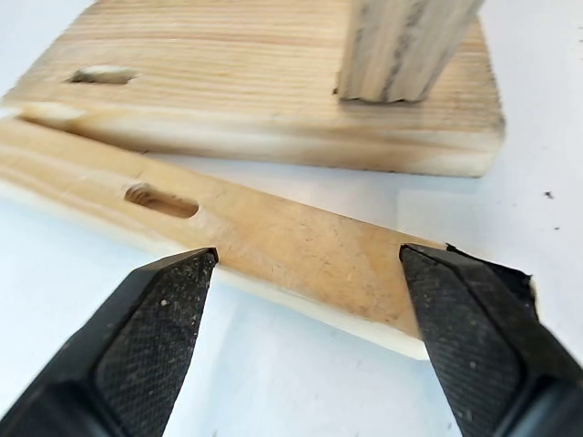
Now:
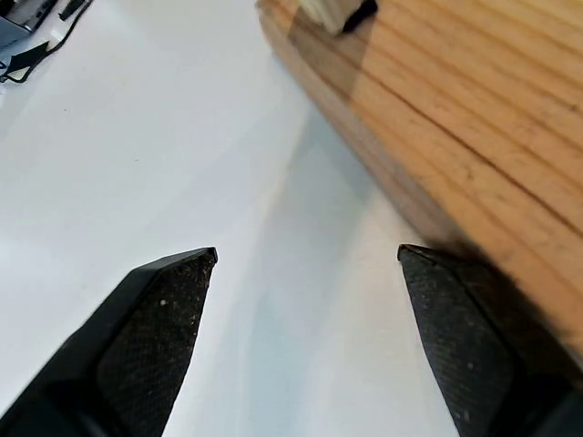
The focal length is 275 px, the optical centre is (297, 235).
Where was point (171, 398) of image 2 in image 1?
on the gripper
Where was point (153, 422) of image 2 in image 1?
on the gripper
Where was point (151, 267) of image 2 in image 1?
on the gripper
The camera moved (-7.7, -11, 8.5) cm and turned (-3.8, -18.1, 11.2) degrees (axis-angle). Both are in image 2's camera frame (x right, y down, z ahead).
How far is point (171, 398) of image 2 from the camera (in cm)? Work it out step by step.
Same point in image 1: it moves with the camera, so can't triangulate
Depth ≈ 7.0 cm
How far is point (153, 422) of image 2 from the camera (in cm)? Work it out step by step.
Same point in image 1: it moves with the camera, so can't triangulate
Depth ≈ 6.2 cm
